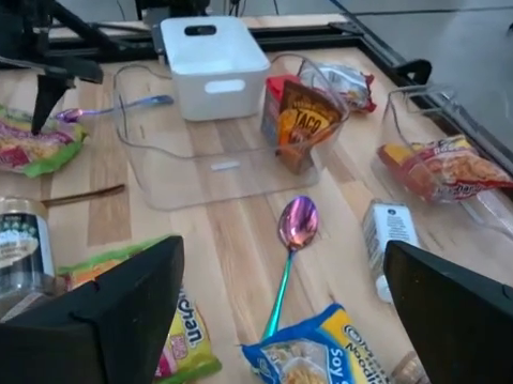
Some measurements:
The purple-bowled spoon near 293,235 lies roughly 27.6 cm from the fingertips.
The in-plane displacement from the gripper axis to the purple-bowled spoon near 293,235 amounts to 3.2 cm right and 12.1 cm down.
